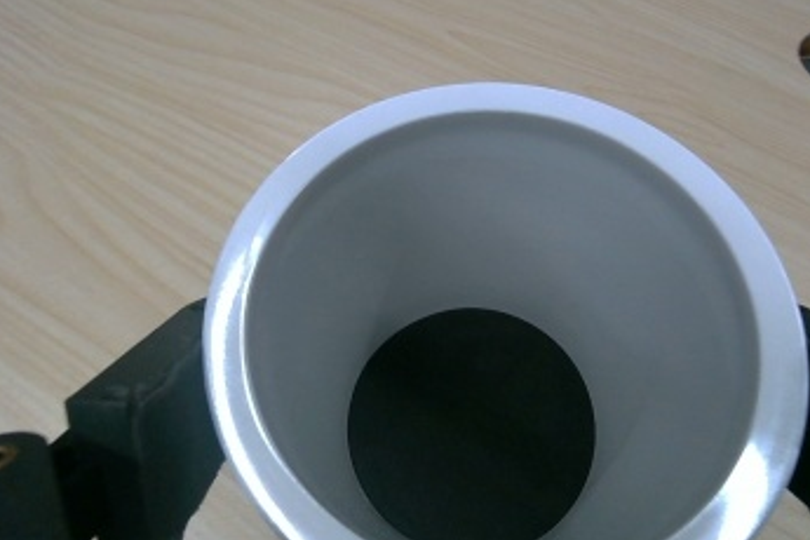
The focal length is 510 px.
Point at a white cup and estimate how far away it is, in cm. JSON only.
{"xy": [489, 196], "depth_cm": 9.4}
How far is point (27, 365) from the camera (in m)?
0.170
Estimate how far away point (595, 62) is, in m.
0.239
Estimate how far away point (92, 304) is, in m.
0.180
